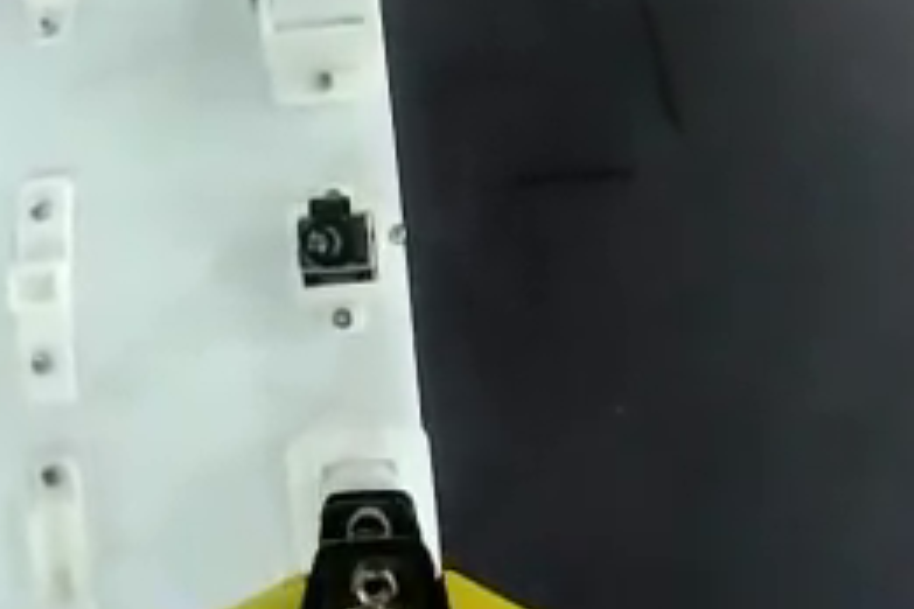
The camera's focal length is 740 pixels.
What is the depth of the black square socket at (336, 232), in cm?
16.3
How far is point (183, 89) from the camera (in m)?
0.18
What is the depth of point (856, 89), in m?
0.21
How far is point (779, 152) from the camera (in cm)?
20.9
